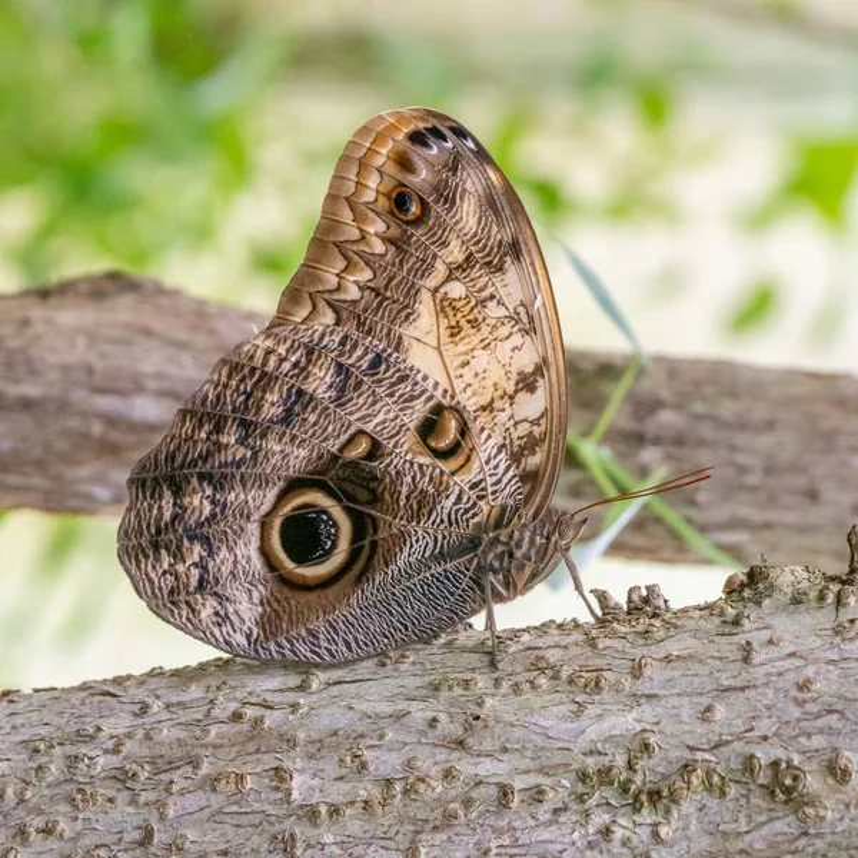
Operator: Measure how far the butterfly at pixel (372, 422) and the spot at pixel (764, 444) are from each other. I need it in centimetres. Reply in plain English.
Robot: The direct distance between the butterfly at pixel (372, 422) and the spot at pixel (764, 444) works out to 12 centimetres.
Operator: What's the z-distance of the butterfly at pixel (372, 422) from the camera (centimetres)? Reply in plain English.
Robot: Along the camera's viewing axis, the butterfly at pixel (372, 422) is 22 centimetres out.
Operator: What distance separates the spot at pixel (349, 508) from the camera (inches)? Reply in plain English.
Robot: From where the picture was taken, the spot at pixel (349, 508) is about 9 inches away.
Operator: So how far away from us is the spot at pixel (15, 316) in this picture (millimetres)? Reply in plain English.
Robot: Relative to the camera, the spot at pixel (15, 316) sits at a depth of 294 millimetres.
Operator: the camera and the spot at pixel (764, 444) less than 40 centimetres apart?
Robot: yep
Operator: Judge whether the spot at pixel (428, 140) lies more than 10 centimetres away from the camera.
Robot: yep
